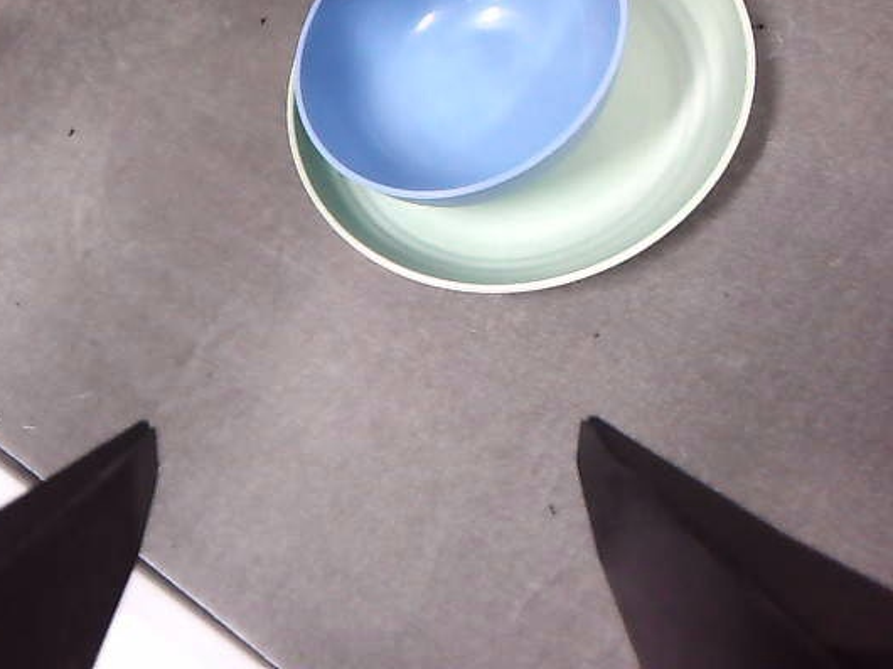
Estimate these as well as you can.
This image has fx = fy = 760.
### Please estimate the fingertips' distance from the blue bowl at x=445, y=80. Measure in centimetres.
roughly 27.0 cm

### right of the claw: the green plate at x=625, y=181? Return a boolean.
true

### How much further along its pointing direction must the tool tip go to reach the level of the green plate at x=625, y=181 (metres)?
0.216 m in the pointing direction.

